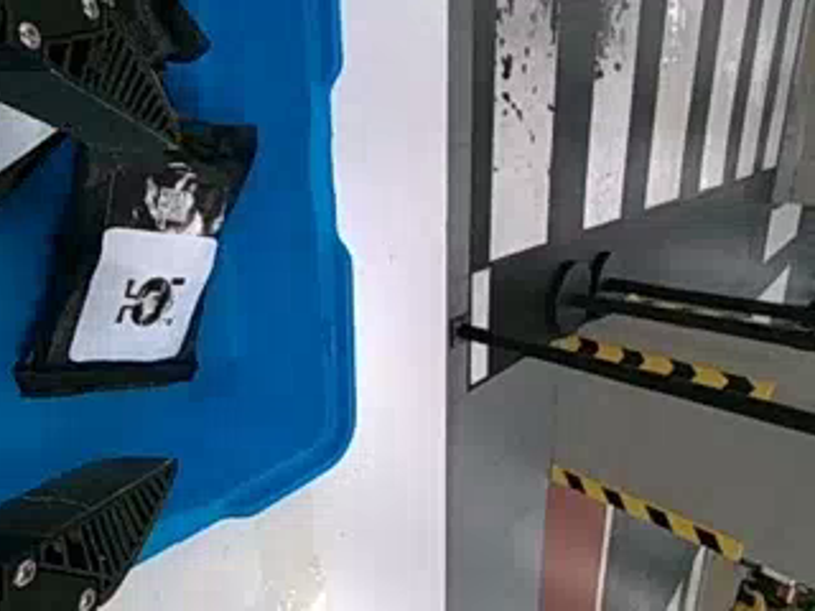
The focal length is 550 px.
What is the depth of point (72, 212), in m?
0.23
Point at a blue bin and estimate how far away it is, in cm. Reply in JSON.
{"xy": [255, 426], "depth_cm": 30.7}
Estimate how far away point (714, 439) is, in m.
2.07
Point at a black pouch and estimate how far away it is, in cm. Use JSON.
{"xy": [136, 255], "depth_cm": 23.5}
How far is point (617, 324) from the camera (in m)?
2.56
